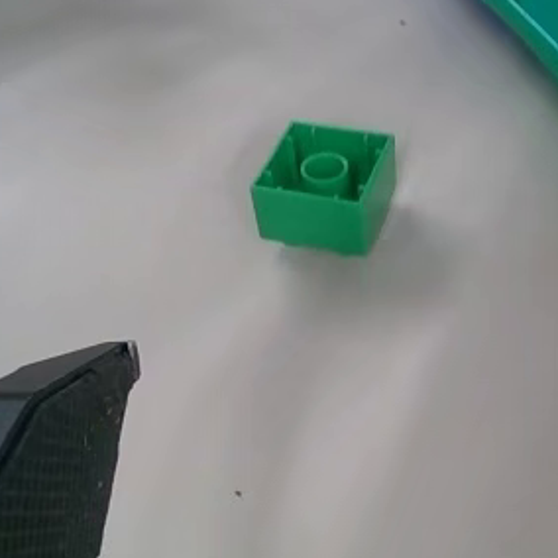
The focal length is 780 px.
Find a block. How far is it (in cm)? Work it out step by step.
Pixel: (323, 185)
Endpoints: (313, 247), (333, 129)
Size in pixels = sqrt((333 - 313)^2 + (247 - 129)^2) = 120 px
Real size ≈ 3.5 cm
Depth = focal length * real size / size in pixels = 780 * 3.5 / 120 = 22.8 cm
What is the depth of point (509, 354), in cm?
20.2
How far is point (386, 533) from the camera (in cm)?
17.1
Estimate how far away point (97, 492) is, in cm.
8.7
